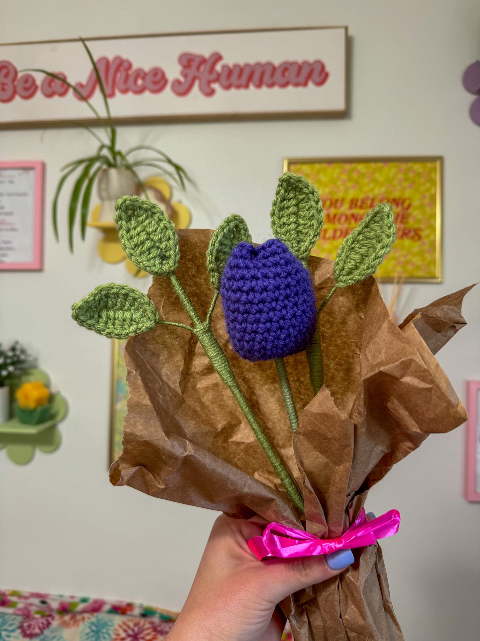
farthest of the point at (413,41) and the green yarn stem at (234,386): point at (413,41)
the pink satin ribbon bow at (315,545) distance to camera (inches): 13.8
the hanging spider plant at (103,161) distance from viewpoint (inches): 30.2
